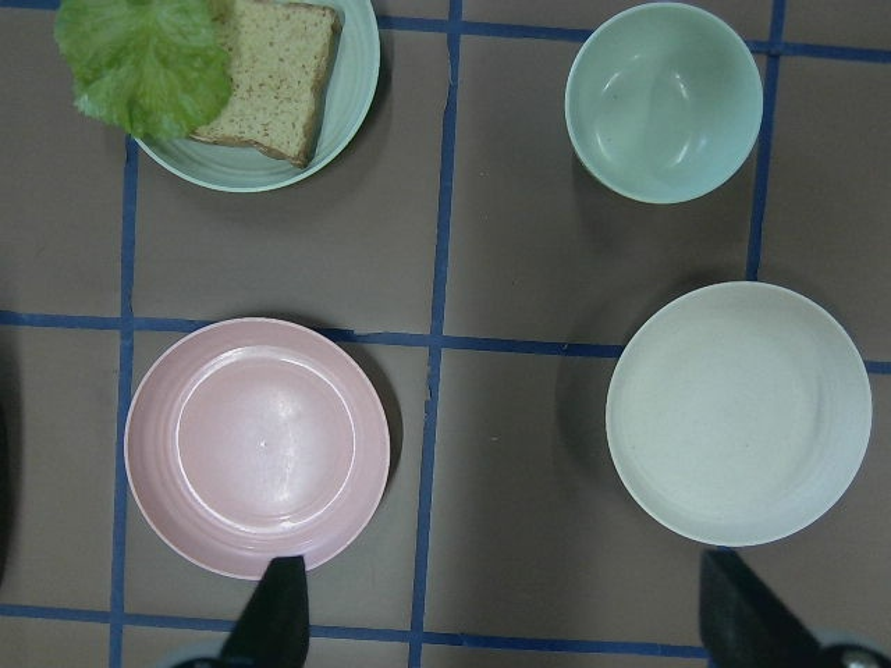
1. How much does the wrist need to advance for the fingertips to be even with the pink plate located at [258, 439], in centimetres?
34.3
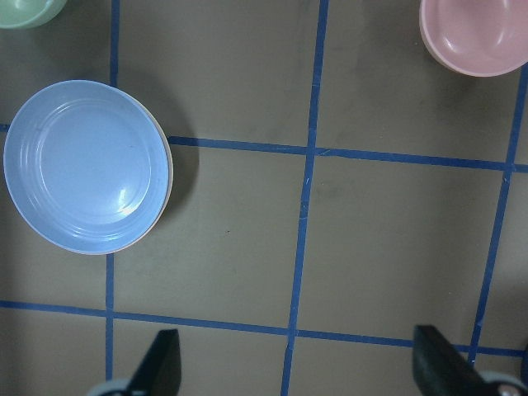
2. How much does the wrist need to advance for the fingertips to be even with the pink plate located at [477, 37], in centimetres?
29.2
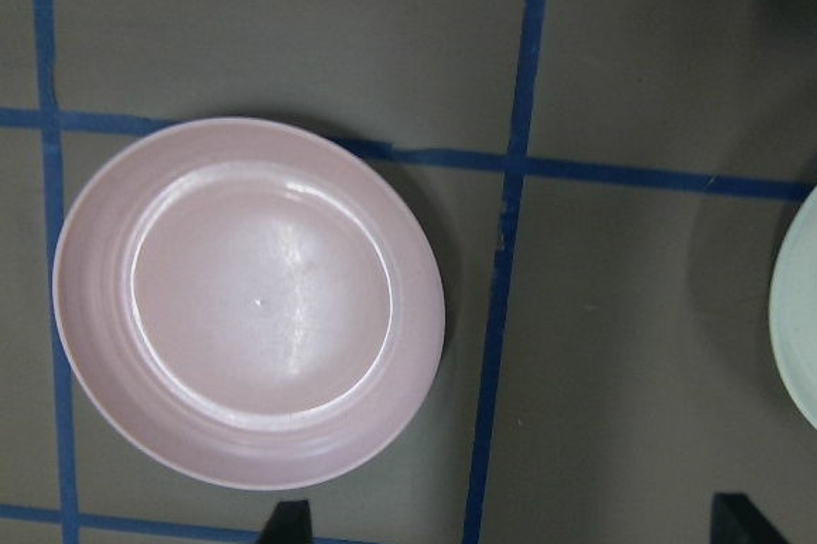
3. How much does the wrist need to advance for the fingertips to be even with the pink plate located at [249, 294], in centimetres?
20.2
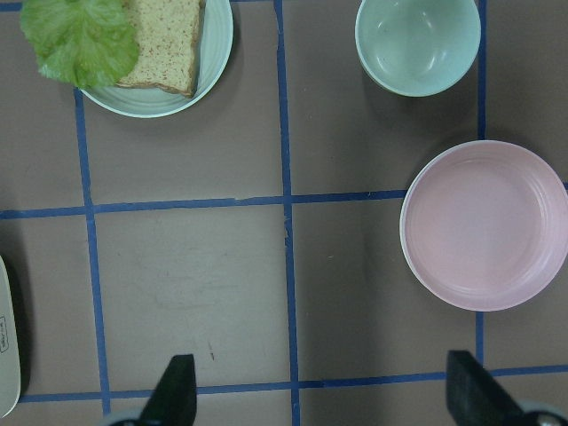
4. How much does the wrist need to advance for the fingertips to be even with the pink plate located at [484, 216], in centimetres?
35.2
